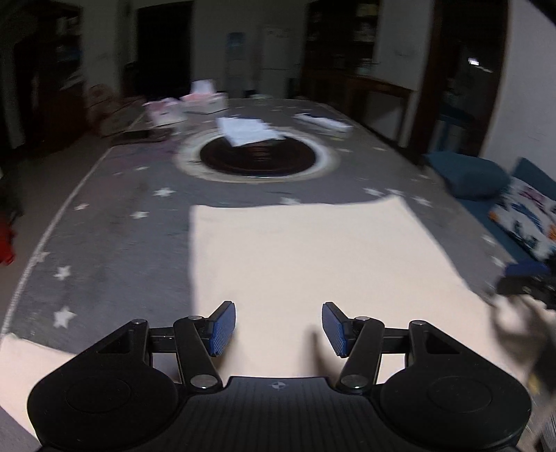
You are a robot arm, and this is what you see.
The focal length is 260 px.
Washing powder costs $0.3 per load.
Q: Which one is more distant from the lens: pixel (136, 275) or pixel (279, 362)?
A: pixel (136, 275)
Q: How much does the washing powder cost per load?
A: $0.3
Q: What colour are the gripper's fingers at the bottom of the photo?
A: Black
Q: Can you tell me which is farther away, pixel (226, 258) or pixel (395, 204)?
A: pixel (395, 204)
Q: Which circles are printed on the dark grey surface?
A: None; the printed shapes are stars
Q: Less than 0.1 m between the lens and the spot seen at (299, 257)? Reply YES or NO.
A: NO
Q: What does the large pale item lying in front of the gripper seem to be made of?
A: It seems to be made of fabric.
